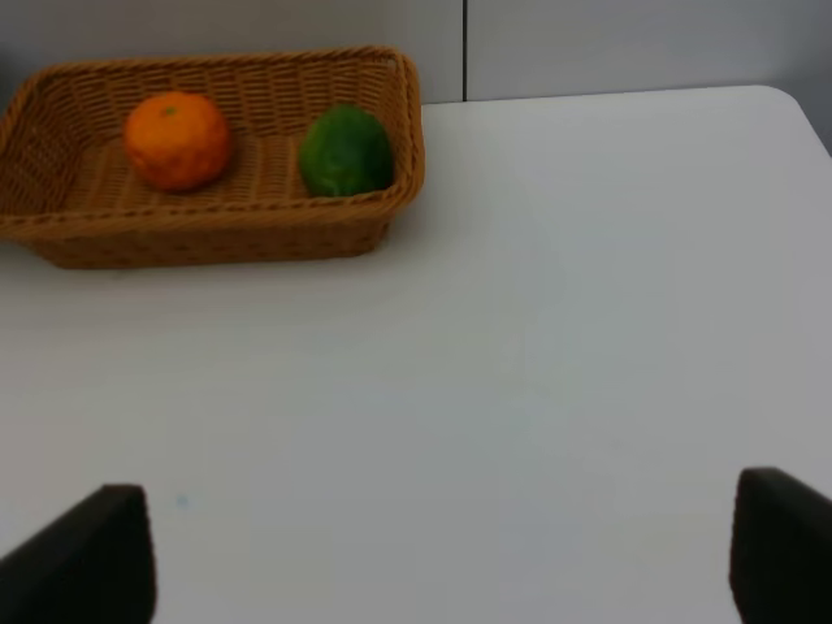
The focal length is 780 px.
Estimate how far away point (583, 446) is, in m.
0.426
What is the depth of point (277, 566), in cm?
38.7
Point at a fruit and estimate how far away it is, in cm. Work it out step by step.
Pixel: (177, 135)
Opposite edges: (128, 157), (227, 124)
Span in the image = sqrt((227 - 128)^2 + (157 - 124)^2) = 104 px
True span ≈ 7.2 cm
Distance from the camera = focal length * true span / span in the image = 780 * 7.2 / 104 = 54.0 cm
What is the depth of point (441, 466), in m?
0.422
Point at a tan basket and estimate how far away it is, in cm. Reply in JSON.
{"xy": [70, 109], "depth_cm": 61.5}
